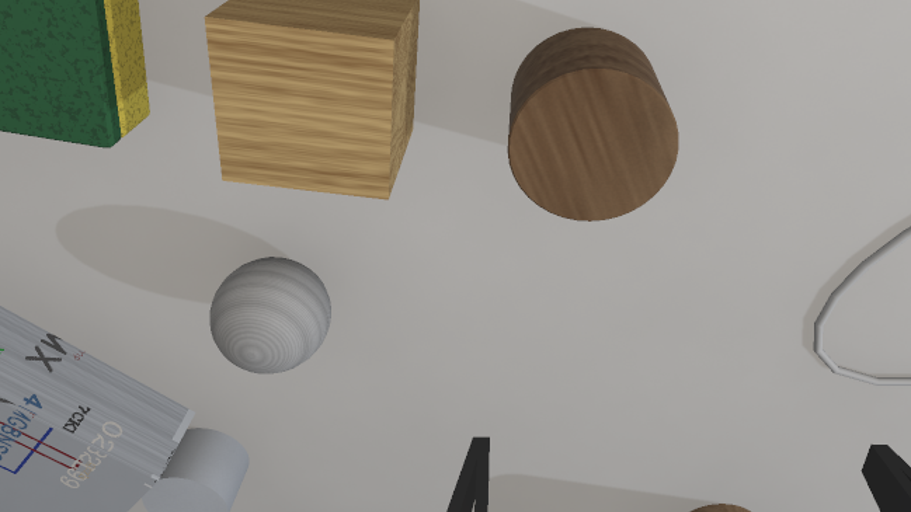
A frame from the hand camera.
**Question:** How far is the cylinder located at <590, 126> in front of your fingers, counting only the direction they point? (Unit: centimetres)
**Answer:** Looks like 8.8 centimetres.

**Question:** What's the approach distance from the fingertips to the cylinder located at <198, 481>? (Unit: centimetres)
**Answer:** Around 11.3 centimetres to go.

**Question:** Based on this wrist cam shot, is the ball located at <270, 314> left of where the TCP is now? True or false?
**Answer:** true

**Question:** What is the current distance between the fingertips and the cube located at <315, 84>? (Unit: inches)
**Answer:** roughly 4.6 inches

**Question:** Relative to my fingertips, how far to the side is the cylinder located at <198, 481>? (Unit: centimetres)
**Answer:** Approximately 15.3 centimetres left.

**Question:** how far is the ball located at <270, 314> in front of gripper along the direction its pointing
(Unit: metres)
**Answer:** About 0.096 metres.

